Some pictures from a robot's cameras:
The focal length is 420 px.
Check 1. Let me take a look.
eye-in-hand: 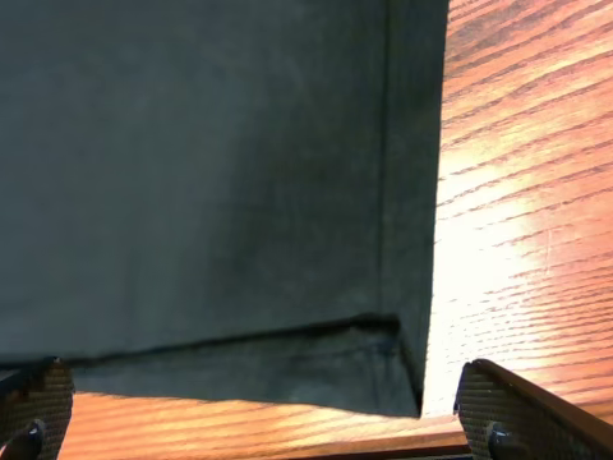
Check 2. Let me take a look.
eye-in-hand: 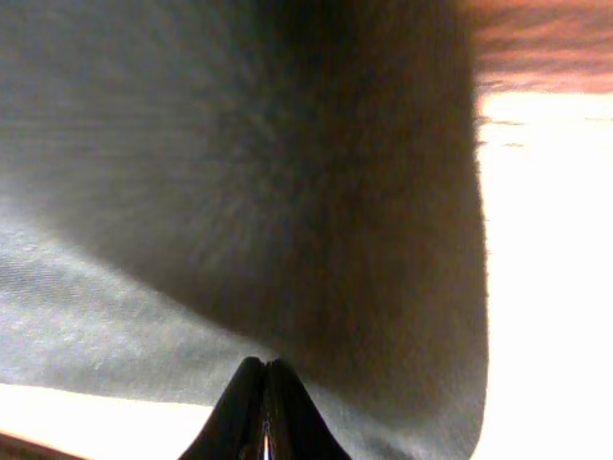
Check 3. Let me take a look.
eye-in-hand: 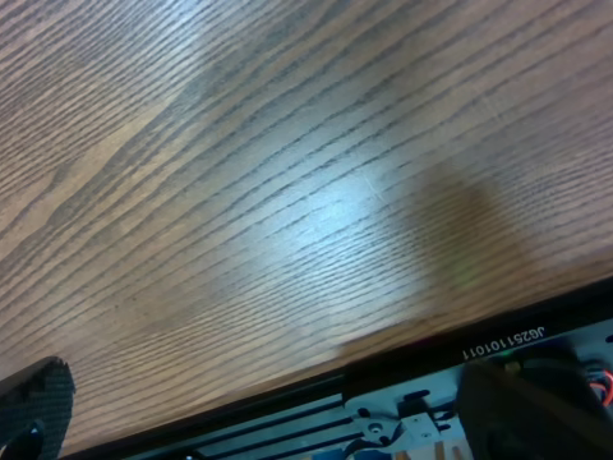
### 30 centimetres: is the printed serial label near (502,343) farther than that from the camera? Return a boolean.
false

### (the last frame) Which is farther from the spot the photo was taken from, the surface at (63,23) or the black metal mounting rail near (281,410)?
the black metal mounting rail near (281,410)

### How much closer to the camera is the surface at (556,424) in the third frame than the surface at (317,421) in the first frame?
17.0 centimetres

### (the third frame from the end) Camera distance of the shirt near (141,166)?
18.5 centimetres

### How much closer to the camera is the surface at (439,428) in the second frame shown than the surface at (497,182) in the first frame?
4.4 centimetres

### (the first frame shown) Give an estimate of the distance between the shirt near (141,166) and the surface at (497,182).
15.3 centimetres

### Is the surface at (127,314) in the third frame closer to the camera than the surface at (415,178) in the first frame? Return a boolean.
false

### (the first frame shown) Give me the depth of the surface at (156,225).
19.8 centimetres

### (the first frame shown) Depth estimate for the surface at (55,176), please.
19.2 centimetres

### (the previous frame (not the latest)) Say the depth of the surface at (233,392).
7.2 centimetres

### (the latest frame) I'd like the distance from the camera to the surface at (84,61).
17.2 centimetres

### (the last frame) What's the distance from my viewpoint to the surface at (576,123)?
19.8 centimetres

